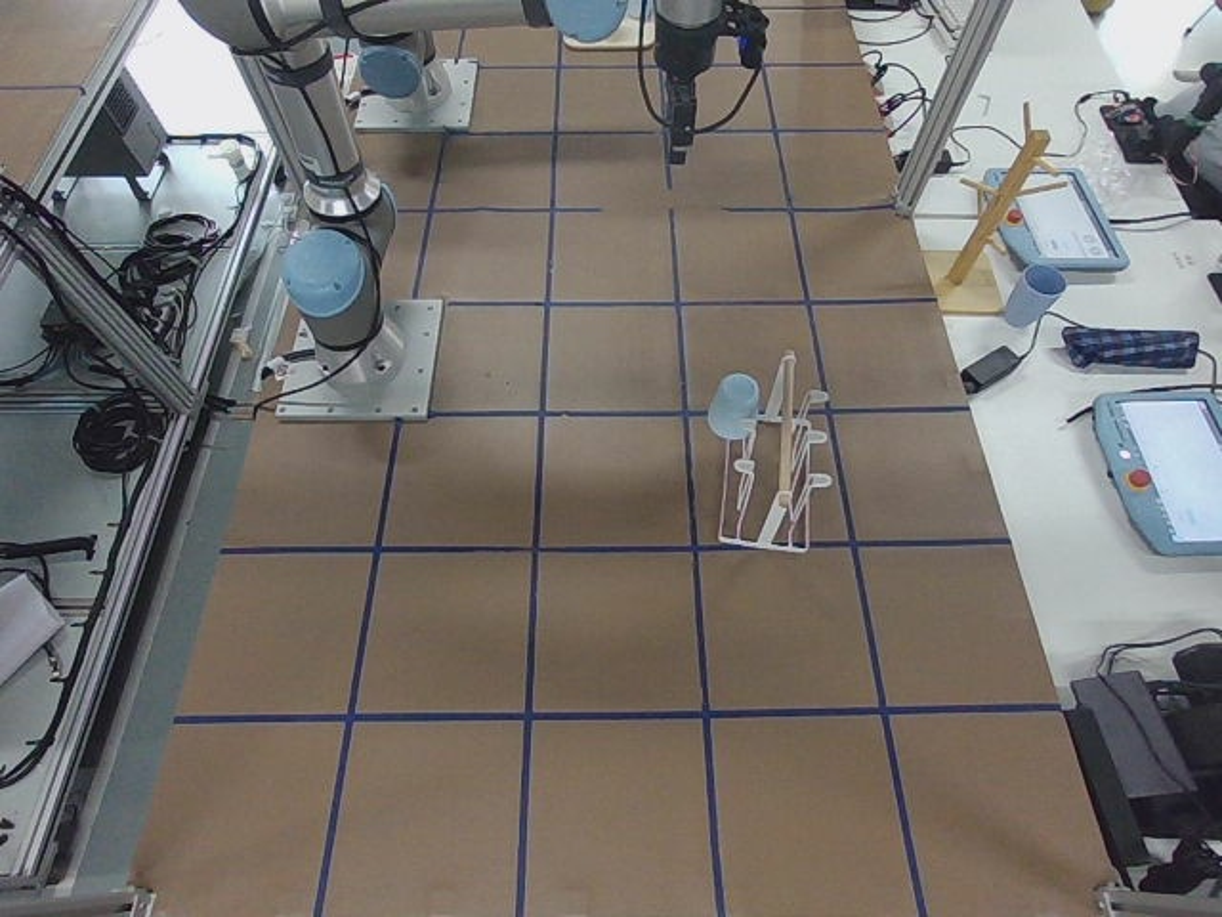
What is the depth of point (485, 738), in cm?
93.1
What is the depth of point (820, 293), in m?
1.306
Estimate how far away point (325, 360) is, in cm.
117.0
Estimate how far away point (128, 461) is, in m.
1.864
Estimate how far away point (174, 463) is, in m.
1.914
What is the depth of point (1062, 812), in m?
0.881
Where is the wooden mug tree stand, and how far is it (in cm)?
(970, 277), 140.0 cm
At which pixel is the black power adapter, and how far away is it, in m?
(1003, 360), 1.300 m
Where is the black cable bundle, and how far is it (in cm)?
(117, 432), 199.4 cm
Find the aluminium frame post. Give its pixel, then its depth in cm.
(953, 104), 119.3 cm
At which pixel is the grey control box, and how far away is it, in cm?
(126, 138), 219.6 cm
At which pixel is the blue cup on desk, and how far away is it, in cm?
(1039, 285), 131.0 cm
